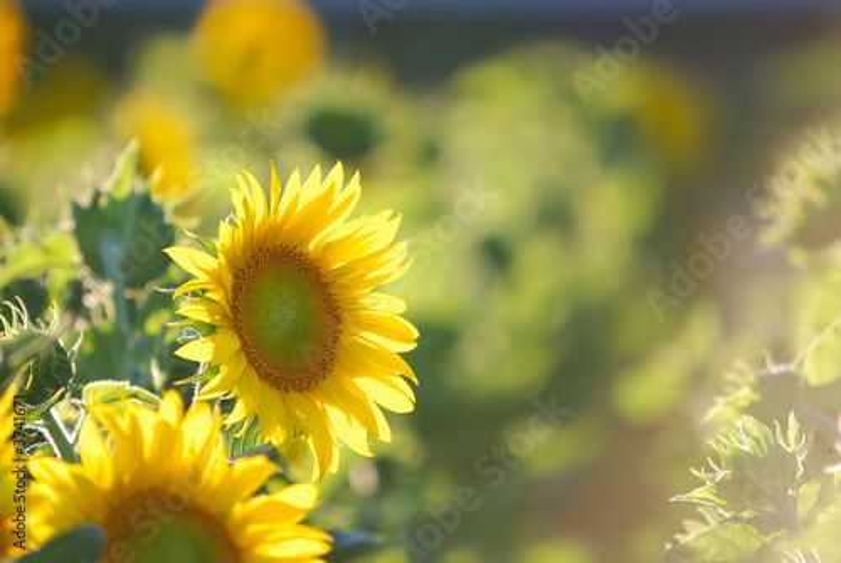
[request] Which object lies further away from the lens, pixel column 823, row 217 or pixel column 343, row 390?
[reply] Pixel column 823, row 217
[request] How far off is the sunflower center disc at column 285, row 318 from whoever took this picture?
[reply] ~82.1 cm
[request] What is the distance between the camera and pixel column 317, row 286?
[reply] ~83.1 cm
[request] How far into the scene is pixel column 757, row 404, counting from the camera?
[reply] ~85.3 cm
